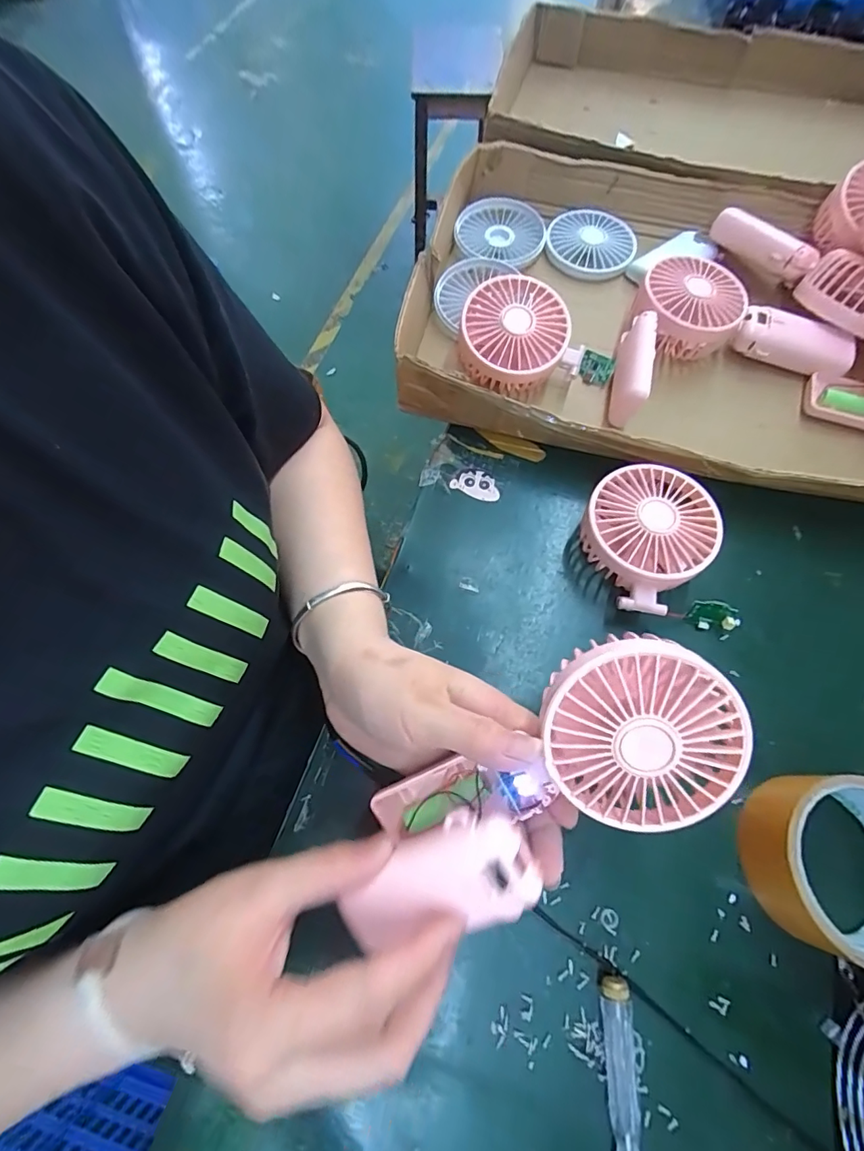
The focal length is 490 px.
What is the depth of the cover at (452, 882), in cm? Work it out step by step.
Endpoints: (345, 925), (528, 846)
Physical size ≈ 9.0 cm
Size in the image = √((528 − 345)² + (925 − 846)²) = 199 px
Depth = focal length × physical size ÷ size in the image = 490 × 9.0 ÷ 199 = 22.2 cm
